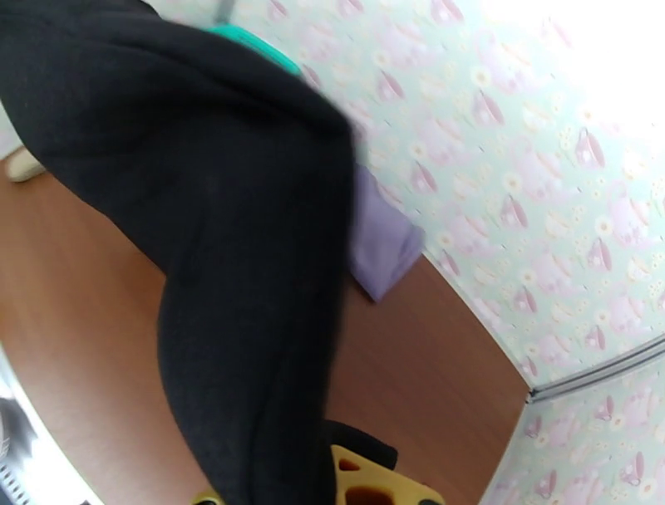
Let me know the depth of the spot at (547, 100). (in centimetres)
Approx. 40.4 centimeters.
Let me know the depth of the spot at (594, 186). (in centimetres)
Approx. 42.2 centimeters.
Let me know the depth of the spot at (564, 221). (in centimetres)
Approx. 49.5 centimeters.
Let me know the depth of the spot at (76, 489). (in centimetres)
Approx. 28.8 centimeters.
